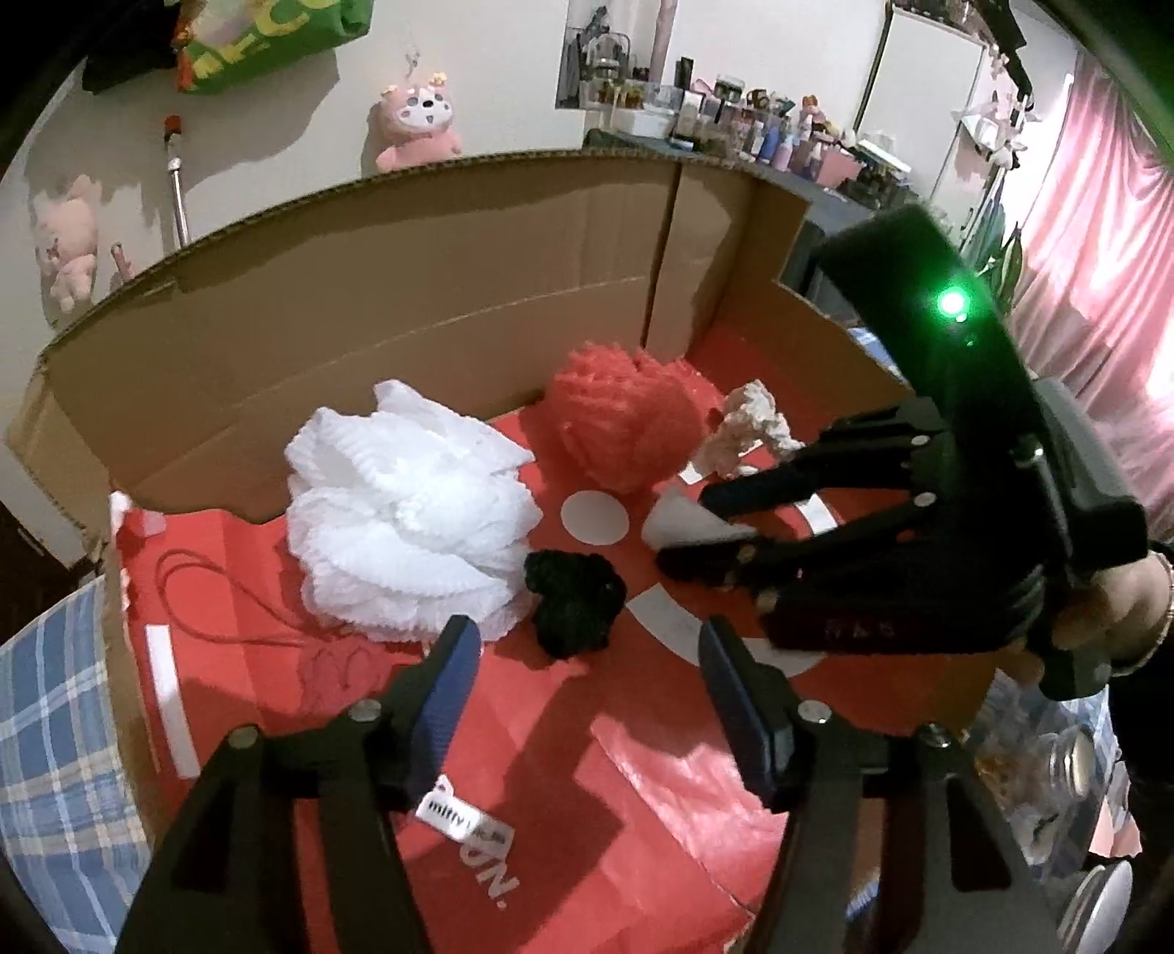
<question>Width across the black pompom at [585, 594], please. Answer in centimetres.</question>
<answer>Something like 3.2 cm.</answer>
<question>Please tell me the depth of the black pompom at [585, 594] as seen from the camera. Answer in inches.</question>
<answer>That's 5.9 in.</answer>
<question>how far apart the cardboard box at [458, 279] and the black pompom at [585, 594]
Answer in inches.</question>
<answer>About 5.2 in apart.</answer>
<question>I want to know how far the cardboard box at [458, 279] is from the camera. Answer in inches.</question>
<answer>About 6.3 in from the camera.</answer>
